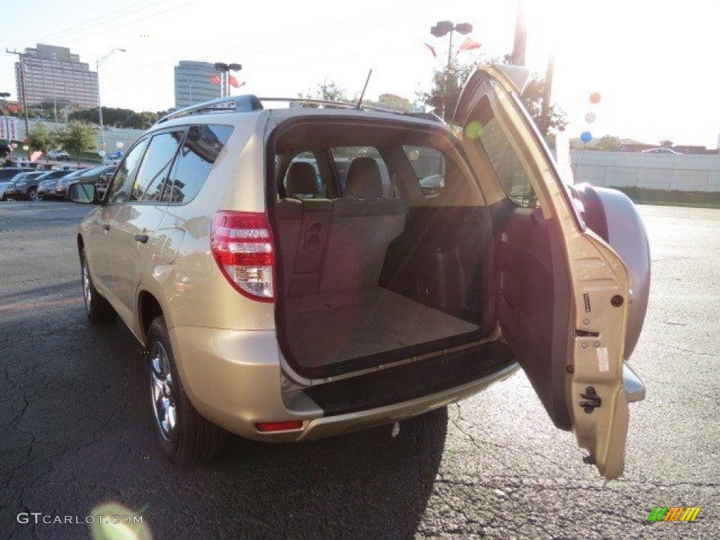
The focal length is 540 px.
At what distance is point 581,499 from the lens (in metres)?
2.57

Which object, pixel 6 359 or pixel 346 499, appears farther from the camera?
pixel 6 359

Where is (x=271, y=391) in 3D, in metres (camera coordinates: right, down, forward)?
(-0.37, 0.51, 2.22)

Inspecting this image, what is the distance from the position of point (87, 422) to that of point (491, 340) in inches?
96.5

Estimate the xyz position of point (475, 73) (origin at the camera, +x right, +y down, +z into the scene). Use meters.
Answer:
(0.56, -0.94, 2.58)

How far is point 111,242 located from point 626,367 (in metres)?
3.30

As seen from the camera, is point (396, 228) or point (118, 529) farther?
point (396, 228)

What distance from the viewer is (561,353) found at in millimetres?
2137

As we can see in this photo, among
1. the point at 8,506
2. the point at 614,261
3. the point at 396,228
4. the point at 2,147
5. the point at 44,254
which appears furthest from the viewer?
the point at 2,147

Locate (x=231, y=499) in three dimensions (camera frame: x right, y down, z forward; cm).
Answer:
(-60, 108, 252)

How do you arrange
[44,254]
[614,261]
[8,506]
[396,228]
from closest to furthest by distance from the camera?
1. [614,261]
2. [8,506]
3. [396,228]
4. [44,254]

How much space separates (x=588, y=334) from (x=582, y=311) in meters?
0.09

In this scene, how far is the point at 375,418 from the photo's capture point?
94.1 inches

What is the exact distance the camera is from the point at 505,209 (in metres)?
3.10

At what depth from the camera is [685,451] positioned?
3.01 metres

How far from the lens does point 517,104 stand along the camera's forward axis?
2141mm

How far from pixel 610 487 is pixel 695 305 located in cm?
469

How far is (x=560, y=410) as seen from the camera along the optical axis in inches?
86.7

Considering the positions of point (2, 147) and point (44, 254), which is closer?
point (44, 254)

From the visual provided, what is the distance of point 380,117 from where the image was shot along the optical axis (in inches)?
116

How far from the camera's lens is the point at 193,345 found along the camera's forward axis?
2359mm

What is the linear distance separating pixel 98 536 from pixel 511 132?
95.5 inches

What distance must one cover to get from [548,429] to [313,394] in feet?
5.46
